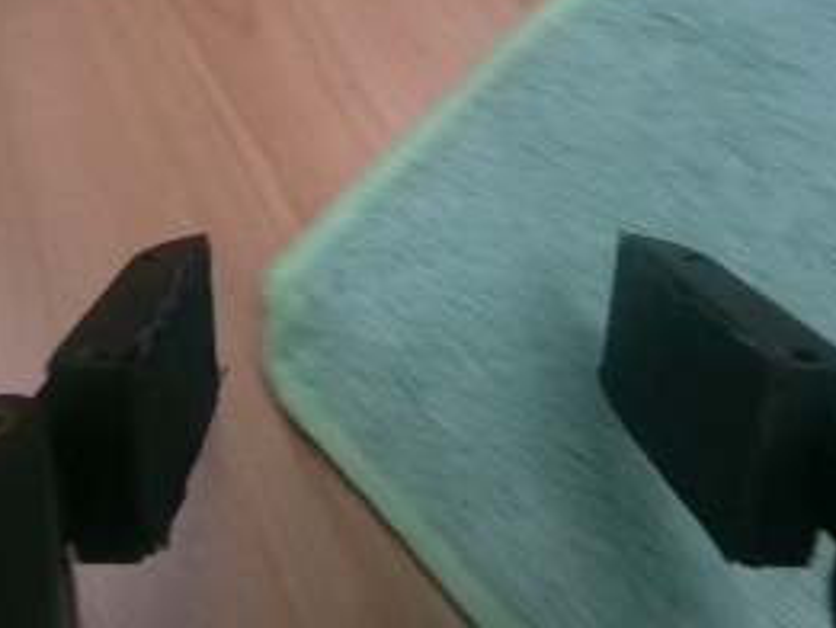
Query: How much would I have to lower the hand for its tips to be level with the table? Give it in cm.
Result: 1.5cm
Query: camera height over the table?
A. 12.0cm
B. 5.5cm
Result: A.
